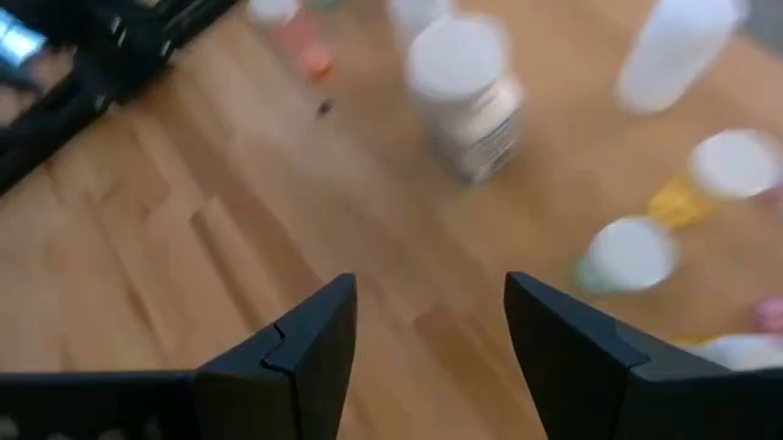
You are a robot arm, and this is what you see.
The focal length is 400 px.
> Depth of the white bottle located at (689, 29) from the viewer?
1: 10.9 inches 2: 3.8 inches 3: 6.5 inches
3: 6.5 inches
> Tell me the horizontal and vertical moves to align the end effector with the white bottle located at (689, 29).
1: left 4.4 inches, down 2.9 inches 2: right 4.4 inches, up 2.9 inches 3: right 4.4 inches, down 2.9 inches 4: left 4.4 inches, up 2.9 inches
2: right 4.4 inches, up 2.9 inches
